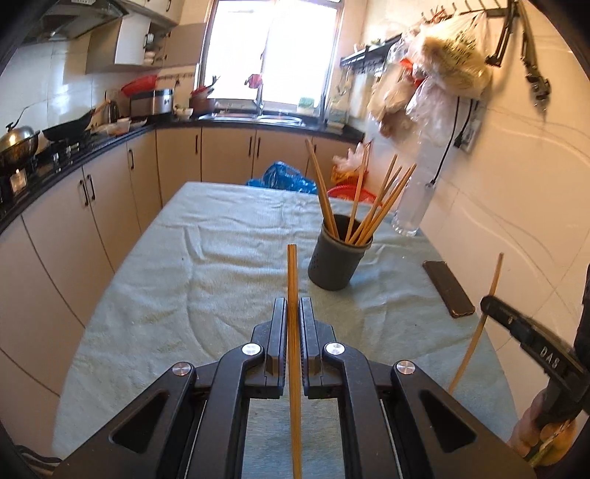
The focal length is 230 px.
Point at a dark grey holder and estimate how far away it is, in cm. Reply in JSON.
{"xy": [335, 260], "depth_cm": 32.6}
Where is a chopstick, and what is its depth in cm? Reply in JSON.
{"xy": [294, 355], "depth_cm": 11.4}
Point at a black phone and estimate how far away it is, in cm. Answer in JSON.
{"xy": [451, 292], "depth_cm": 39.3}
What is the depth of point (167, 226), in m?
0.419
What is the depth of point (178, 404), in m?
0.049
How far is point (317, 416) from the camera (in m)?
0.199
